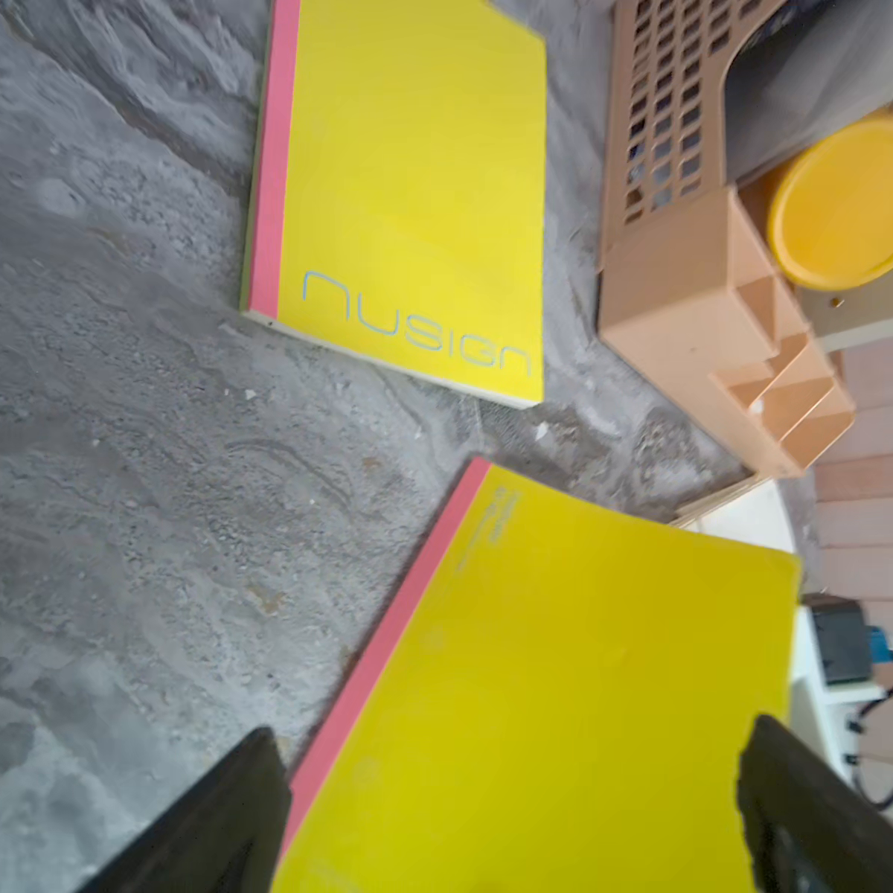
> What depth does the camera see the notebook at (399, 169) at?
8.7 inches
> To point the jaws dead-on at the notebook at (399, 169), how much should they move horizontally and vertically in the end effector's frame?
left by 2.0 inches, then up by 3.7 inches
